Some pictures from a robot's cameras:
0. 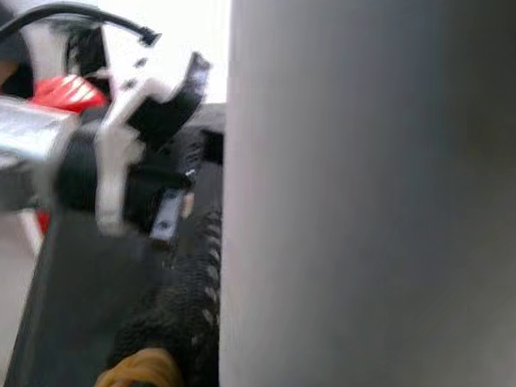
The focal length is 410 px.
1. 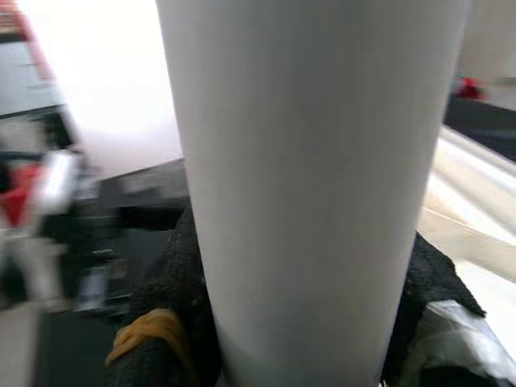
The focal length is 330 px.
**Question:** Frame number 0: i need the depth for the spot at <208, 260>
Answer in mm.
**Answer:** around 80 mm

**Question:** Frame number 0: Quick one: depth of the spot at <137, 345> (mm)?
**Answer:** around 67 mm

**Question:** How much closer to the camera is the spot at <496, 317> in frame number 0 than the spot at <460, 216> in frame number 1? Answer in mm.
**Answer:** 291 mm

